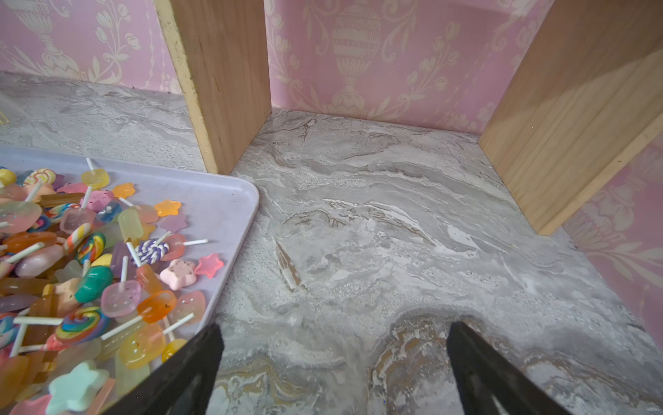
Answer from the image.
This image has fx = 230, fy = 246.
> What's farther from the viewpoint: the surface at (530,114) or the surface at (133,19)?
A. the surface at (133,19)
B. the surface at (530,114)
A
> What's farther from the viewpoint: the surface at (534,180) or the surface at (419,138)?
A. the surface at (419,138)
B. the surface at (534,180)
A
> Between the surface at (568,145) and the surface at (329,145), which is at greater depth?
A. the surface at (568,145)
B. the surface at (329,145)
B
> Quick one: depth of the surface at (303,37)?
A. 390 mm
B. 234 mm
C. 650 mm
A
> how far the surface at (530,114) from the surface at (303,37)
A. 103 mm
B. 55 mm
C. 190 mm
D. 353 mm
D
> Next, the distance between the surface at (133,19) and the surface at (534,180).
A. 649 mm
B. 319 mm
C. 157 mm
A
